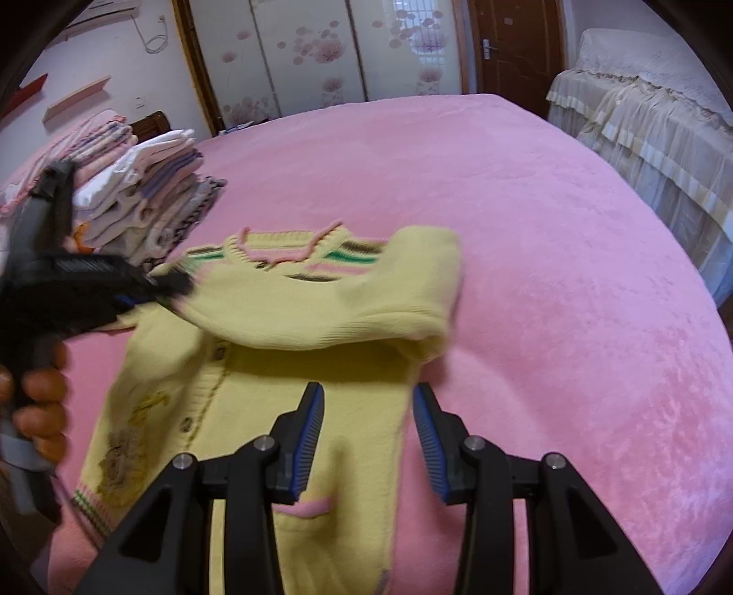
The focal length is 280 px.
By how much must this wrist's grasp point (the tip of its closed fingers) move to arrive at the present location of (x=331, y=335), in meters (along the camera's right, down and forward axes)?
(-0.022, -0.026, 0.033)

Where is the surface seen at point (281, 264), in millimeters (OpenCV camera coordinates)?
(-91, -55, 278)

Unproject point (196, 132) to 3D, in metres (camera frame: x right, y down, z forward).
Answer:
(-1.451, -1.556, 1.649)

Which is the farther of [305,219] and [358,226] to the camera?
[305,219]

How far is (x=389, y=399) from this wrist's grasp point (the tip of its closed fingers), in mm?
48

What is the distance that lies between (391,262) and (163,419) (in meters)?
0.224

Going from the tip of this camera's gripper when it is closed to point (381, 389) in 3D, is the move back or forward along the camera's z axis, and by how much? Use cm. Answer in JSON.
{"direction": "forward", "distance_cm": 4.9}

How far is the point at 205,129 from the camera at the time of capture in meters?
1.741

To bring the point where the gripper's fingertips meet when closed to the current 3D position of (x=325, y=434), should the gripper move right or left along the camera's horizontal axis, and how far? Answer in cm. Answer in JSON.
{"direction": "left", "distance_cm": 2.7}

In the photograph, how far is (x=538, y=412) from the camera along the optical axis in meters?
0.154

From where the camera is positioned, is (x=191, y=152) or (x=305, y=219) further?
(x=191, y=152)

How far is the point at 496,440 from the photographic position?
15.0 centimetres

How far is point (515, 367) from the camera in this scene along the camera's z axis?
0.178m

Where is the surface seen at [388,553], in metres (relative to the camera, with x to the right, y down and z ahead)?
(0.011, 0.126, 0.110)

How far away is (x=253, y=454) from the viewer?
0.071m

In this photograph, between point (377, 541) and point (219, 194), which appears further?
point (219, 194)

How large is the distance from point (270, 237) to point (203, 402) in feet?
0.700

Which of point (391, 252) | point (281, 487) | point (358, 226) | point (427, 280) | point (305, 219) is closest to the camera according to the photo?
point (281, 487)

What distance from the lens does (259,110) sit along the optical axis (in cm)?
174.4

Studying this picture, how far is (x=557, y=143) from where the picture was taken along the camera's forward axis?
0.444m

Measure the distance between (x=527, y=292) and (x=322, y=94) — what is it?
2.244m

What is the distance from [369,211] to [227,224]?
0.808 ft

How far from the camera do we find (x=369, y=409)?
0.560 ft

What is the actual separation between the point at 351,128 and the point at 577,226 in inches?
26.77

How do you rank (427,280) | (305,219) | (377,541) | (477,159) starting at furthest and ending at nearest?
(477,159), (305,219), (427,280), (377,541)

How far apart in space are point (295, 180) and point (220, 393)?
412 mm

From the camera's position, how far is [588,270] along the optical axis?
21.3 centimetres
